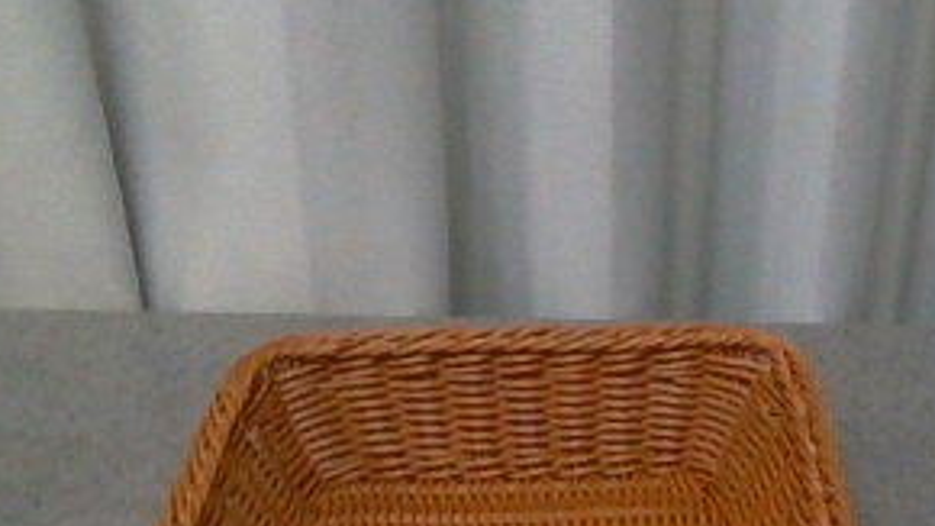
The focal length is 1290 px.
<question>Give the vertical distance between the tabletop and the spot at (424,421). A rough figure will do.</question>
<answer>~38mm</answer>
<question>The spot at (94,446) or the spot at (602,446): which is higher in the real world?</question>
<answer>The spot at (602,446)</answer>
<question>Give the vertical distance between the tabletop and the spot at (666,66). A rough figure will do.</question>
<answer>~138mm</answer>
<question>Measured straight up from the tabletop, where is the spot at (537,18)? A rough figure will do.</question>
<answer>~167mm</answer>
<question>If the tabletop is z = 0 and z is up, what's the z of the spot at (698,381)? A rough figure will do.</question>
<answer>~55mm</answer>
